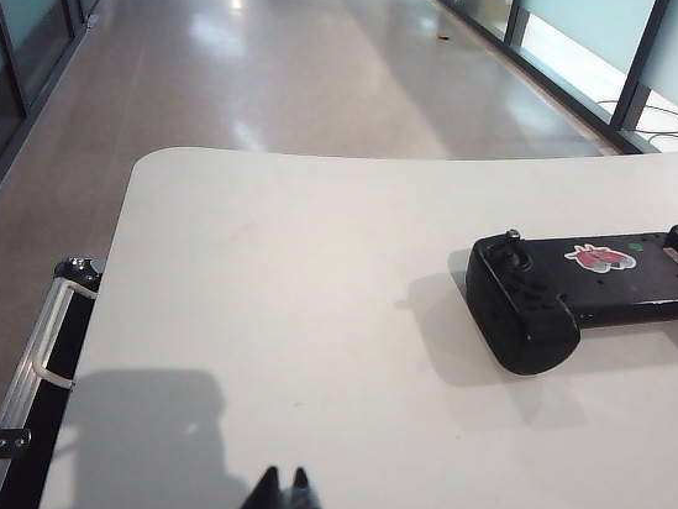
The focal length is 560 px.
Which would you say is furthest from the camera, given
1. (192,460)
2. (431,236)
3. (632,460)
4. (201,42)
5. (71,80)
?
(201,42)

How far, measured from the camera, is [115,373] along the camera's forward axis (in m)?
0.335

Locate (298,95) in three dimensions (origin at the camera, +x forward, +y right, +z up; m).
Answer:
(2.641, -0.191, 0.743)

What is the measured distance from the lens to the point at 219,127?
7.526ft

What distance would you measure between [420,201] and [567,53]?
9.044 ft

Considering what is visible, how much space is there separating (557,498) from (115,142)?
7.014ft

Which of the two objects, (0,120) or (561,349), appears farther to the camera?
(0,120)

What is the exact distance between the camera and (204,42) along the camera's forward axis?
3136mm

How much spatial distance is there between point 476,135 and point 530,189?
6.408 feet

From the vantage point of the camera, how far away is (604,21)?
248.4 cm

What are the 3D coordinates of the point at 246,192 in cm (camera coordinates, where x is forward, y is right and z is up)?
(51.2, -8.5, 5.7)

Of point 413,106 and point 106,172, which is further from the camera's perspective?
point 413,106

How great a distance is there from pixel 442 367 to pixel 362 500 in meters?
0.108

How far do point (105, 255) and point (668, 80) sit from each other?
2072 mm

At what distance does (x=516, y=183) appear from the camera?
1.855 ft

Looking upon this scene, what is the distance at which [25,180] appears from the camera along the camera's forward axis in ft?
6.081

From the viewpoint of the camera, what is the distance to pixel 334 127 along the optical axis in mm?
2387

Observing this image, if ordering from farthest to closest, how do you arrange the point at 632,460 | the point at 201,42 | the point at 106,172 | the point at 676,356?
the point at 201,42
the point at 106,172
the point at 676,356
the point at 632,460

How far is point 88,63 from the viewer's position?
2.748m

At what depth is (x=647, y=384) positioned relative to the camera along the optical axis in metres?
0.363

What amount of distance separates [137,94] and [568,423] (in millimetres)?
2531

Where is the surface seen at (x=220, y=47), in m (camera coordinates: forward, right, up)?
(3.098, -0.649, 1.132)
